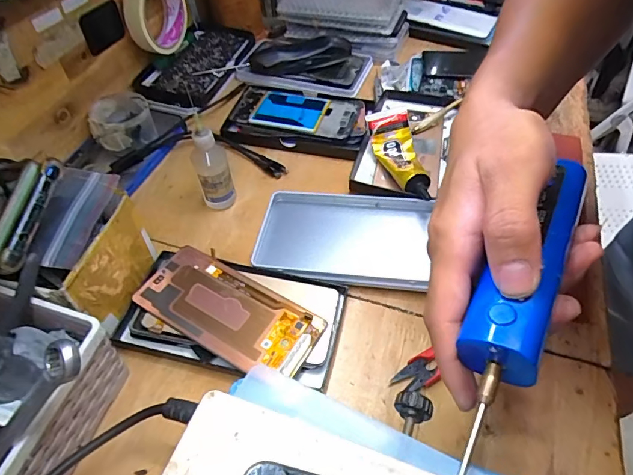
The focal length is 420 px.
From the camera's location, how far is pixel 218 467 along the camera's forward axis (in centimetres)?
18.1

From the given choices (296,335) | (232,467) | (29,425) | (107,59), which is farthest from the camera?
(107,59)

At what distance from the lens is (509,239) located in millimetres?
190

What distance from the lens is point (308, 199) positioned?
45.0 centimetres

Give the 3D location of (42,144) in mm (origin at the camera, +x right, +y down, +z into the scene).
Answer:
(-284, -97, 438)

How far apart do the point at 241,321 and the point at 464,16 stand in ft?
1.928

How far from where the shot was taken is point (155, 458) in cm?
30.6

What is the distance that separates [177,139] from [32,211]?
0.833 feet

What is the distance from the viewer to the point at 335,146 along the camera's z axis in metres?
0.496

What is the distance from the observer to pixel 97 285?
0.349 metres

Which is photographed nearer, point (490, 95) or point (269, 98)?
point (490, 95)

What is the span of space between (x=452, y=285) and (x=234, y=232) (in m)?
0.276

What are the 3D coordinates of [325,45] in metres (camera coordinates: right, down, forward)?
(0.012, -0.260, 0.572)

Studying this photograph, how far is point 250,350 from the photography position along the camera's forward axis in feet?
1.106

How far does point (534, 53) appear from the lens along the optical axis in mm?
270

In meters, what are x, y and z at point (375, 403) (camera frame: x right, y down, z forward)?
(0.046, 0.129, 0.328)

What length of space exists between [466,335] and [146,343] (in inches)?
10.47

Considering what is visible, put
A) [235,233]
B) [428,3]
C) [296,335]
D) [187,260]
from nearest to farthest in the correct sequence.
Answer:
1. [296,335]
2. [187,260]
3. [235,233]
4. [428,3]

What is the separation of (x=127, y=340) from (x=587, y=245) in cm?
33.9

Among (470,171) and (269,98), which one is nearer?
(470,171)

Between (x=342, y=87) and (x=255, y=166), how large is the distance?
0.592ft

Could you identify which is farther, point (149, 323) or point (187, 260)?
point (187, 260)

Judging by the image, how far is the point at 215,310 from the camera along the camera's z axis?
0.358 metres
